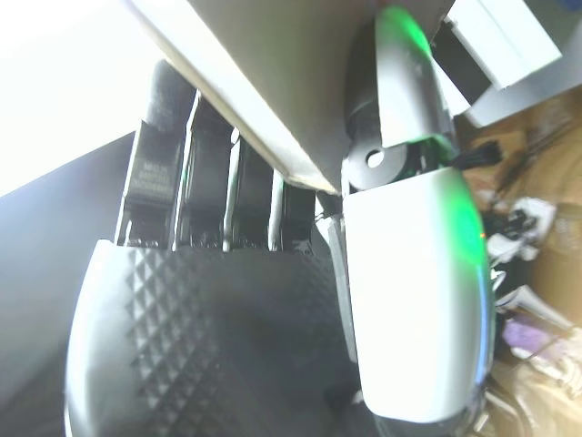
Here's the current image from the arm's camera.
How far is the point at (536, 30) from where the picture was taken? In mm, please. approx. 240 mm
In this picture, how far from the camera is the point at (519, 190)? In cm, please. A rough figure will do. approx. 75 cm
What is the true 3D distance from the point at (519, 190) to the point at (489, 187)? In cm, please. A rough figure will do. approx. 15 cm
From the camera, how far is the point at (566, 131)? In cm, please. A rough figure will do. approx. 75 cm
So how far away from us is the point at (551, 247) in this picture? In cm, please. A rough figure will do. approx. 72 cm
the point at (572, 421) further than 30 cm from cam yes
